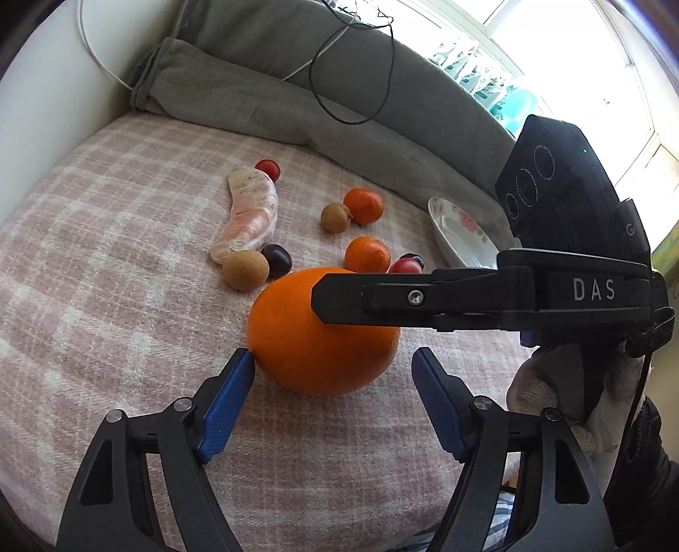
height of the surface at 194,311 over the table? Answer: 0.0 cm.
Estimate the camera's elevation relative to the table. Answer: 13.4 cm.
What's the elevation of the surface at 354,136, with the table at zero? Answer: 4.7 cm.
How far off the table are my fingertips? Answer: 2.5 cm.
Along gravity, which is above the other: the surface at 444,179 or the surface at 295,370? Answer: The surface at 444,179.
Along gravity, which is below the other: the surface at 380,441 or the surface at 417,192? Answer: The surface at 380,441.
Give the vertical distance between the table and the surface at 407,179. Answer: 3.0 cm.
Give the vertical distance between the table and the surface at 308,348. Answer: 4.6 cm.
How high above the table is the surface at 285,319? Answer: 4.5 cm.
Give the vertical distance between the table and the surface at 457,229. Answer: 1.6 cm.
